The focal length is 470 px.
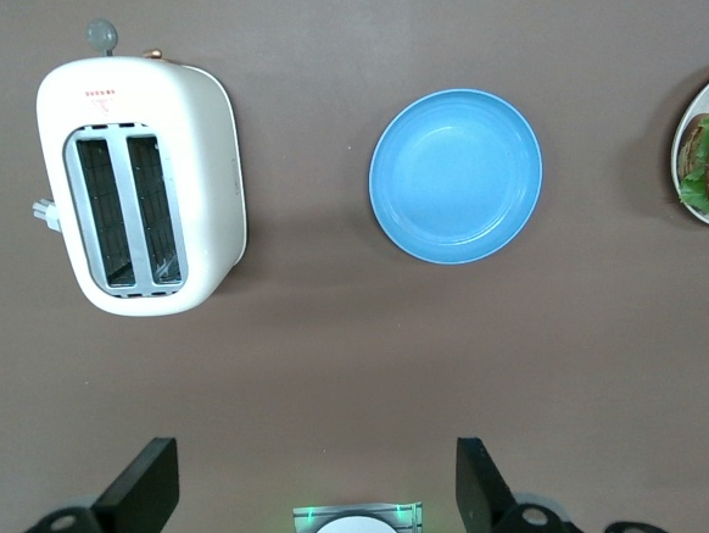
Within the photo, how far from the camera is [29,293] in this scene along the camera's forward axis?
1.925ft

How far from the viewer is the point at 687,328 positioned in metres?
0.634

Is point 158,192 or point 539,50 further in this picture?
point 539,50

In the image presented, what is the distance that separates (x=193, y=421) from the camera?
652mm

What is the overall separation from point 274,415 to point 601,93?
0.575m

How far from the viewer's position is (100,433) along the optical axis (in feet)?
2.146

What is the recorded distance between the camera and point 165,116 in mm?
377

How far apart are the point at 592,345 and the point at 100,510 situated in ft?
2.136

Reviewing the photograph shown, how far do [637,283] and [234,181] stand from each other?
0.520 m

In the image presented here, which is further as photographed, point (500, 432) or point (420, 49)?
point (500, 432)

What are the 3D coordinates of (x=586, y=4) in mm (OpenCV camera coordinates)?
(251, -283, 510)

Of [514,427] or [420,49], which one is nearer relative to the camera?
[420,49]

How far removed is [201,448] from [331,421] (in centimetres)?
19.2

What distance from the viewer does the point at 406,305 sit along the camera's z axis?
1.998 feet

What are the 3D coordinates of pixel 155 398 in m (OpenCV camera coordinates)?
(-0.273, 0.180, 0.639)

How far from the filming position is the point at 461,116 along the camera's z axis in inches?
21.05

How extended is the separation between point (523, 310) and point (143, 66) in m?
0.508

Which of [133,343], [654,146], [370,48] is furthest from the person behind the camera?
[133,343]

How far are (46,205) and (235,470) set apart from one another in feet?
1.422

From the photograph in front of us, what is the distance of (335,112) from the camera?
0.534m

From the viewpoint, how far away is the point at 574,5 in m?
0.510

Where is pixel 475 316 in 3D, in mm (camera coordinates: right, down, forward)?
(158, 65, 617)

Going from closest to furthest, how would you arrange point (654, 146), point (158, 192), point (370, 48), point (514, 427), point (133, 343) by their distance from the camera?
point (158, 192) → point (370, 48) → point (654, 146) → point (133, 343) → point (514, 427)
